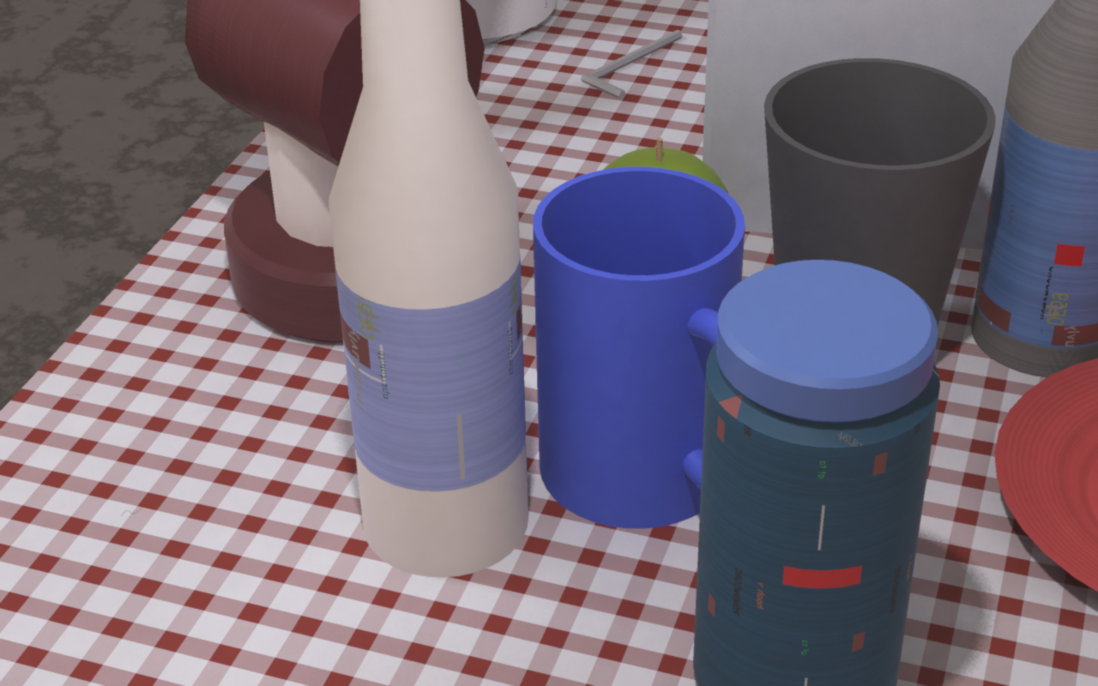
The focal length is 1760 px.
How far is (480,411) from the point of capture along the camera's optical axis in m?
0.58

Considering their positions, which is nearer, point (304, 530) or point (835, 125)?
point (304, 530)

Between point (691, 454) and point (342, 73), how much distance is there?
0.19 meters

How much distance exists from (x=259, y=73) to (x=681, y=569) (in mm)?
248

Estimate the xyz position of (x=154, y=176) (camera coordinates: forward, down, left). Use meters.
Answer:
(2.622, -0.248, 0.586)

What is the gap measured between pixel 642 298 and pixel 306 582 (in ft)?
0.52

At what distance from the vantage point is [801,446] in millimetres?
477

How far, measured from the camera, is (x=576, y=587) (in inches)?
24.10

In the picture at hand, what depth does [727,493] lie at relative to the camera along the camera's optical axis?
50.4cm

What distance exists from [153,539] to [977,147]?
1.074ft

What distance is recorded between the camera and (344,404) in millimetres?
697

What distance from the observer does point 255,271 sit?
2.364ft

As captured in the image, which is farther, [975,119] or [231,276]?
[231,276]

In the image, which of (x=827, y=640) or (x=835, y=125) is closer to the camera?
(x=827, y=640)

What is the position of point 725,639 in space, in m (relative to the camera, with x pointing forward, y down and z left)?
(0.536, 0.090, -0.054)

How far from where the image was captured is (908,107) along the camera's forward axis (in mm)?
689

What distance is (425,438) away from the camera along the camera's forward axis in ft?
1.90
